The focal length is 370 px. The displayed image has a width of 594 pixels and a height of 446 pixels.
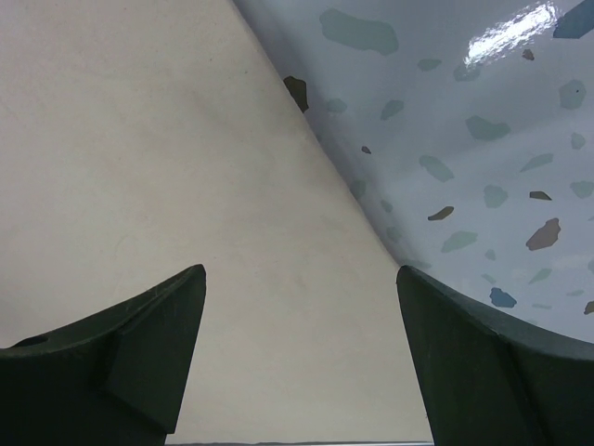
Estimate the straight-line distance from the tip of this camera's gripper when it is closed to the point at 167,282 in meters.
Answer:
0.052

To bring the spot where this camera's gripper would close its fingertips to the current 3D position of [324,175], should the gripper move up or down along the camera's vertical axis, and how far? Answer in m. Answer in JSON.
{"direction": "up", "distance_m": 0.044}

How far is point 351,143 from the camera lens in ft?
0.572

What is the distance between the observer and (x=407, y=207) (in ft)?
0.631

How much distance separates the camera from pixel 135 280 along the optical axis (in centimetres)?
27.7

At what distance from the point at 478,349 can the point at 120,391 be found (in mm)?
79

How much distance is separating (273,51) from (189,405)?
0.417 meters

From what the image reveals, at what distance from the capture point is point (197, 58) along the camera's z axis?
15.6cm

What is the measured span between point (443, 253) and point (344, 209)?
6.5 cm

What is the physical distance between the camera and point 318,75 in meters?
0.156

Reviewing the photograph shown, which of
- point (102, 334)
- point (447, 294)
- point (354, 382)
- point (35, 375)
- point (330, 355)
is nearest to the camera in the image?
point (35, 375)

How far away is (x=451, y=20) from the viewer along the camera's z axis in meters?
0.134

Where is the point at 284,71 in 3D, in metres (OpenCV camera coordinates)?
(-0.009, -0.068, 0.158)

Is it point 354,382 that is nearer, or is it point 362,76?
point 362,76

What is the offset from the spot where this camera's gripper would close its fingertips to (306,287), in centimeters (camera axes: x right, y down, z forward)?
(0.3, 2.2, 9.6)

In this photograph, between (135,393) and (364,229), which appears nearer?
(135,393)

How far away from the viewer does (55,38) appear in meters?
0.163

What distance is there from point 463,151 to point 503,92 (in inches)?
1.15

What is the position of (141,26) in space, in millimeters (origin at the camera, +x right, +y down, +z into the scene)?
(-69, -85, 152)

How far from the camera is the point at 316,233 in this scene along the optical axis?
0.209 metres

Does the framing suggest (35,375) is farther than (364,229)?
No

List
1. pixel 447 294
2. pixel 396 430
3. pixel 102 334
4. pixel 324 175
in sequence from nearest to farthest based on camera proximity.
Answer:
pixel 102 334, pixel 447 294, pixel 324 175, pixel 396 430

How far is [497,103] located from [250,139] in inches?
4.37

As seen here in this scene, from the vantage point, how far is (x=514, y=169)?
0.167m

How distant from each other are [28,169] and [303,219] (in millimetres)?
173

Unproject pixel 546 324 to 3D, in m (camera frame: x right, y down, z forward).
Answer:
(0.155, 0.061, 0.231)

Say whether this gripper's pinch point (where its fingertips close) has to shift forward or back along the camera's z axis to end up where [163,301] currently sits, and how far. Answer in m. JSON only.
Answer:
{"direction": "back", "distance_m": 0.046}
